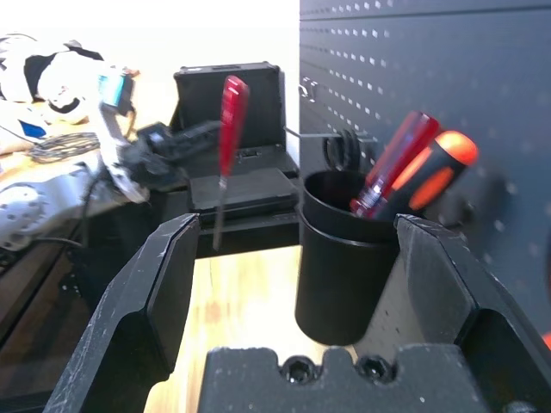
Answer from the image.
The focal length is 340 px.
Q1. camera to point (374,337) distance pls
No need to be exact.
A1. It's roughly 41 centimeters from the lens.

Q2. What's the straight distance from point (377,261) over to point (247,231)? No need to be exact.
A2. Looks like 78 centimeters.

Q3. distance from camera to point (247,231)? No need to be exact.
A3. Close to 99 centimeters.

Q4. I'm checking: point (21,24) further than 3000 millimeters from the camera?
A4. no

